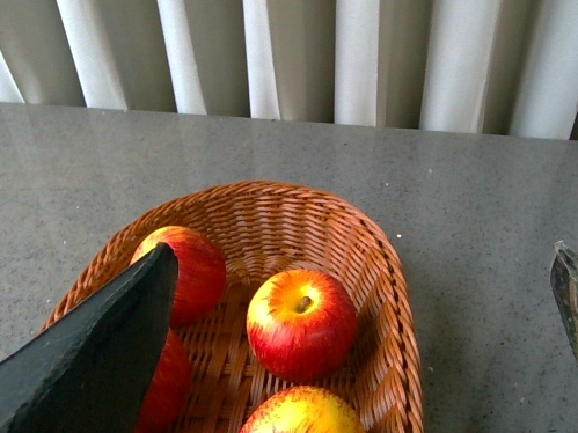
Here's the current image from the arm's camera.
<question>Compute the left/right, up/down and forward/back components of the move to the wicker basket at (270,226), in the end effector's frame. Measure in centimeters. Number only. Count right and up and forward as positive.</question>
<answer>[-5.3, -19.9, 26.9]</answer>
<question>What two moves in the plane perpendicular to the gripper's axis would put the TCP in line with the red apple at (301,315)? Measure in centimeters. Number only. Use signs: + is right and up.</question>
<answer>[-1.9, -15.8]</answer>
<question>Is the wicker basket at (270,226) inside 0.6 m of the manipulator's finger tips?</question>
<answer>yes</answer>
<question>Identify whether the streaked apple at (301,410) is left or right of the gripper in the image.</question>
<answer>left</answer>
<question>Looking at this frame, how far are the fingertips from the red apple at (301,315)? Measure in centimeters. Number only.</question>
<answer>20.2</answer>
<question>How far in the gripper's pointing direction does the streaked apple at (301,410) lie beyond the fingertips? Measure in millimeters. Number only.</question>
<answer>59</answer>
